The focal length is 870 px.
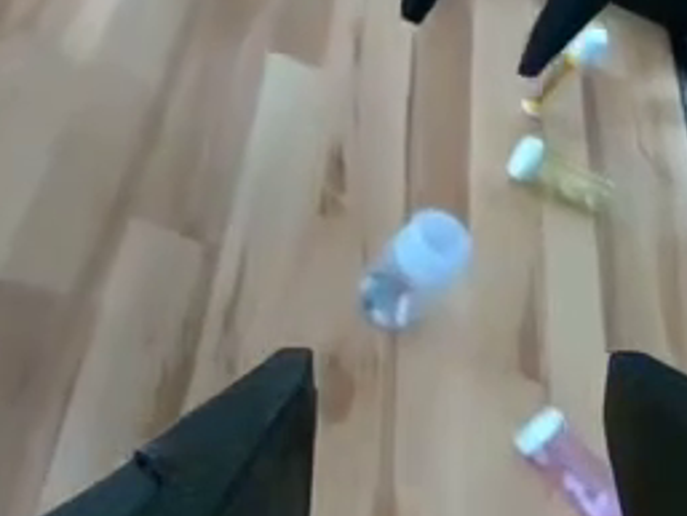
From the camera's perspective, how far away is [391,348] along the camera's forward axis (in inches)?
16.67

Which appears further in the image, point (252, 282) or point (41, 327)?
point (252, 282)

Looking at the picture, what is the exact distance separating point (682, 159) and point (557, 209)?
0.148m

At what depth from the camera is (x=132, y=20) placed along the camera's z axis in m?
0.478

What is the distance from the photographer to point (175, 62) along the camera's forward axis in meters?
0.473

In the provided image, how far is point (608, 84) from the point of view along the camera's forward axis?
0.624 meters

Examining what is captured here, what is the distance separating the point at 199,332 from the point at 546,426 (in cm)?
17.2

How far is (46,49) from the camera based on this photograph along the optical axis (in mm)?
444

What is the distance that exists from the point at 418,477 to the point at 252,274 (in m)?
0.122

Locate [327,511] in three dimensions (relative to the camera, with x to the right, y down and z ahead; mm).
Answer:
(-6, 106, 365)

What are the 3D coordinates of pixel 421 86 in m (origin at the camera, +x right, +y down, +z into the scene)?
(0.050, -0.107, 0.541)

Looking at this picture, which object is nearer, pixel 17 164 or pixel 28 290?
pixel 28 290

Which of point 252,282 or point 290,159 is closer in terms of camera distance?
point 252,282

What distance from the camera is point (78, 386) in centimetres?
35.5

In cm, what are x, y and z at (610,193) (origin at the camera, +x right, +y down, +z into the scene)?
(17.5, -4.2, 55.4)

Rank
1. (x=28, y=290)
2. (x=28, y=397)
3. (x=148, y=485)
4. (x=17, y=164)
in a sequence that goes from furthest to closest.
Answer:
(x=17, y=164), (x=28, y=290), (x=28, y=397), (x=148, y=485)

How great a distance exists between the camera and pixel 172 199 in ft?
1.390

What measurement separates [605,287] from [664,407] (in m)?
0.435

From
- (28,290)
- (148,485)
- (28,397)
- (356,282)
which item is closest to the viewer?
(148,485)

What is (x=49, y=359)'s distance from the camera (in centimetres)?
35.7

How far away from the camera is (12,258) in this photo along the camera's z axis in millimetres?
376

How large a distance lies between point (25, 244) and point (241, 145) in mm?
125

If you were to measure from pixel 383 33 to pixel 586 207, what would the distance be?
171mm
